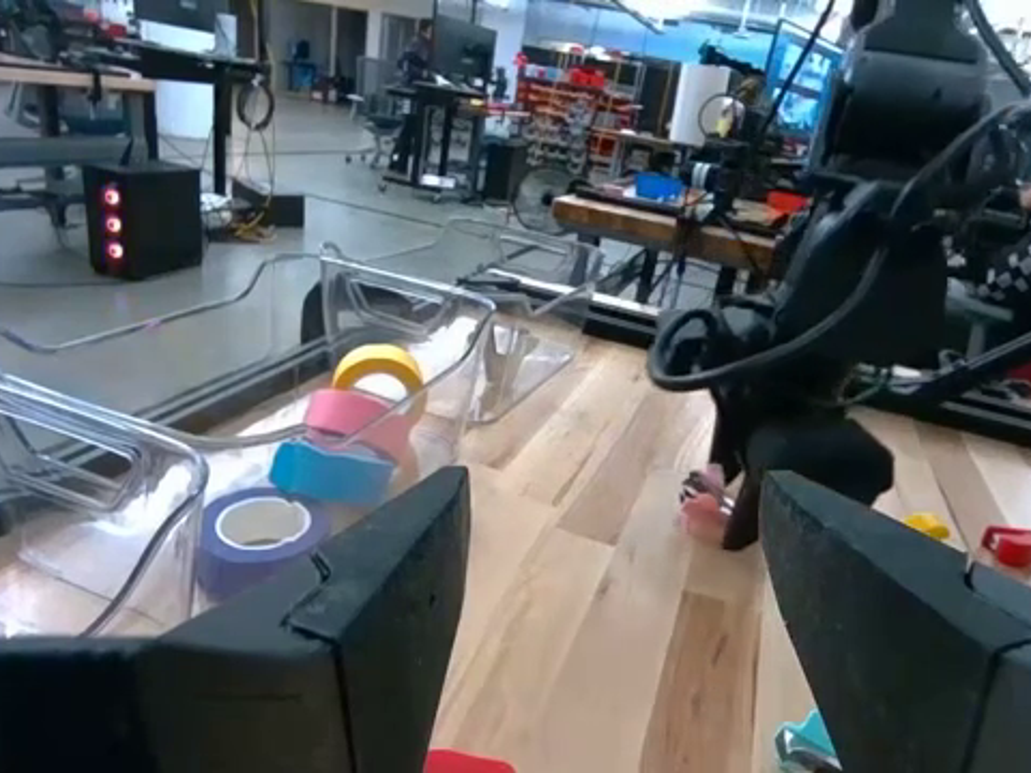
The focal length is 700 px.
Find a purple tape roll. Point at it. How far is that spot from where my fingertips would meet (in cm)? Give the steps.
Where the fingertips would meet: at (622, 514), depth ≈ 11.0 cm
Purple tape roll: at (263, 527), depth ≈ 33.4 cm
Forward = object depth − fingertip depth = 33.4 − 11.0 = 22.4 cm
Right of the fingertips ≈ -15.2 cm
Down from the fingertips ≈ 4.6 cm
Total distance = √(forward² + right² + down²) = √(22.4² + (-15.2)² + 4.6²) = 27.5 cm
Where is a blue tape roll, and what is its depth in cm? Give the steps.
Location: (340, 475)
Edge pixels: (274, 465), (389, 479)
Span in pixels = √((389 − 274)² + (479 − 465)²) = 116 px
True span ≈ 6.1 cm
Distance = focal length × true span ÷ span in pixels = 700 × 6.1 ÷ 116 = 36.8 cm
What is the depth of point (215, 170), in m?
4.253
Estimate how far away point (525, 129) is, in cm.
456.6
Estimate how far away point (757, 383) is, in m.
0.363
